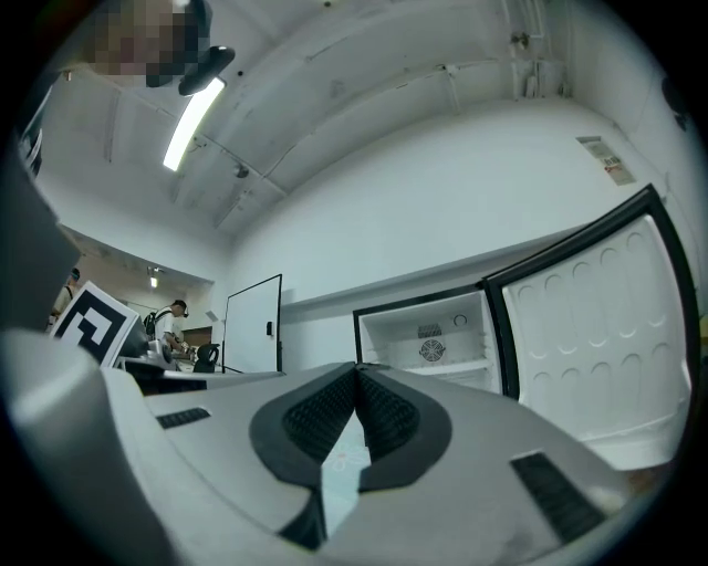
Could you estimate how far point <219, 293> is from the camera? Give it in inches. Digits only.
101.7
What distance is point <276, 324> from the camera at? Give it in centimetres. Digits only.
127.6
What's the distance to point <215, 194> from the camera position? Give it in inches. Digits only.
87.7
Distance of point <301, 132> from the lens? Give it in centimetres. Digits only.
155.6
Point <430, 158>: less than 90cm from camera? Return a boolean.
False
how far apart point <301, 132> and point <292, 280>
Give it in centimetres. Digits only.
177.7
